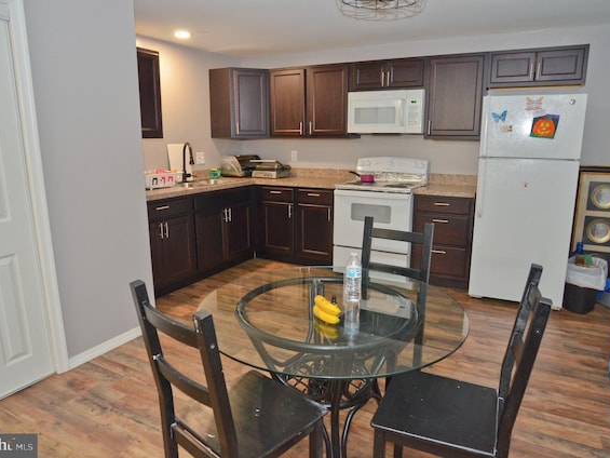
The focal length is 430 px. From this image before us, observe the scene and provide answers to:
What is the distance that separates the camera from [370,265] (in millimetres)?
2425

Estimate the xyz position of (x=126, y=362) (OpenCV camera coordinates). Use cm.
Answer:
(-110, 82, 268)

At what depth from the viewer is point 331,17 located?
11.0 ft

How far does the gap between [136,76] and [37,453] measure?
2.19 meters

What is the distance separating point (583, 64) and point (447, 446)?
11.3 feet

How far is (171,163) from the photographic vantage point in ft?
14.2

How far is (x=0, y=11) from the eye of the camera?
6.89 feet

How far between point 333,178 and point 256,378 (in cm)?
344

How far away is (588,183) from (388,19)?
2251 millimetres

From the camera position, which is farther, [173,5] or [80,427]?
[173,5]

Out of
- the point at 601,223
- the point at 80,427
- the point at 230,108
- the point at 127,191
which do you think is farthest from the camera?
the point at 230,108

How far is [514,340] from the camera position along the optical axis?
1450 mm

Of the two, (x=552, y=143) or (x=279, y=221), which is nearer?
(x=552, y=143)

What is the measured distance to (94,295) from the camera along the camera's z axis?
2707 millimetres

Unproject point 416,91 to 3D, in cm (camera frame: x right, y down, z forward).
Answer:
(103, -127, 397)

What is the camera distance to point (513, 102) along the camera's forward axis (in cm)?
328

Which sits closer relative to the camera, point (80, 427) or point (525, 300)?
point (525, 300)

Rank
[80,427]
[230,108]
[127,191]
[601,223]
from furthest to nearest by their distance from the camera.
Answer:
[230,108] > [601,223] > [127,191] > [80,427]

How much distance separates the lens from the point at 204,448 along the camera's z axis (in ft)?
4.32

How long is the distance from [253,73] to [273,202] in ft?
4.63

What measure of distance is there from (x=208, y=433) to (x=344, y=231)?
2.96 metres

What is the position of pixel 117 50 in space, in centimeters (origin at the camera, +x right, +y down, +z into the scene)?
(-117, -111, 269)

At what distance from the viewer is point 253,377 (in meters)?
1.66
